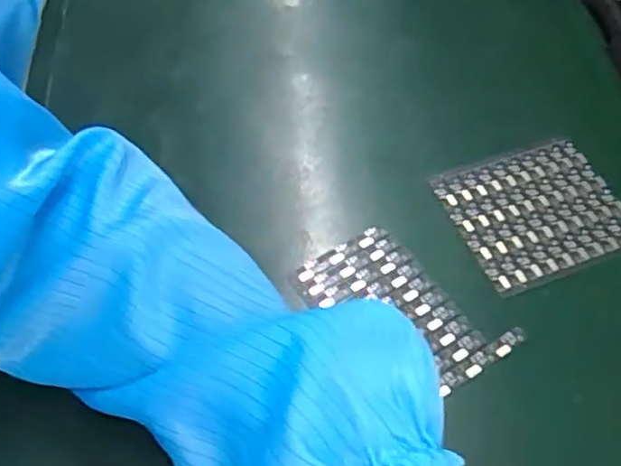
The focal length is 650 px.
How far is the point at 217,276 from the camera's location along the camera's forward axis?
26.6 cm

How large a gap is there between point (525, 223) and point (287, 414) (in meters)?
0.213

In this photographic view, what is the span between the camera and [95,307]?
263 mm

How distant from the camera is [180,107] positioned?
0.415 metres

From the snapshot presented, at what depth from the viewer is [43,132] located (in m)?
0.304

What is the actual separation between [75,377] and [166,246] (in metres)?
0.066

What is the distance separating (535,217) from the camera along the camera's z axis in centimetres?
37.0

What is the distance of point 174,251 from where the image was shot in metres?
0.268

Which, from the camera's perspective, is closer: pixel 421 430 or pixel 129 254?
pixel 421 430

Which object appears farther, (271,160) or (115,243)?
(271,160)

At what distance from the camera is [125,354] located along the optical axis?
10.08 inches

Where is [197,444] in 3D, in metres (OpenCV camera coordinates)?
(-0.042, 0.078, 0.241)

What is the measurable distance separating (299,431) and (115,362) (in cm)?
9.0

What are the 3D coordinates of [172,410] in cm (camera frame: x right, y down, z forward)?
(-5.1, 6.5, 24.3)

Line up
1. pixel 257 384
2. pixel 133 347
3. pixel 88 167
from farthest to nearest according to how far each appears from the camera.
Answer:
pixel 88 167 → pixel 133 347 → pixel 257 384

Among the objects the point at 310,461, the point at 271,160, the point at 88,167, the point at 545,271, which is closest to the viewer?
the point at 310,461

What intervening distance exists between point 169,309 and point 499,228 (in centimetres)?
19.9

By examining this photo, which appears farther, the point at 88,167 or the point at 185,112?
the point at 185,112

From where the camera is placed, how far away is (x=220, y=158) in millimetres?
410

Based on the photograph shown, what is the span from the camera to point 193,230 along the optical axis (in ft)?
0.919

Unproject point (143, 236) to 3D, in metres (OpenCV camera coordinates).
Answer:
(-0.068, 0.001, 0.266)

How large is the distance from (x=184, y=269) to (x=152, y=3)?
351 millimetres
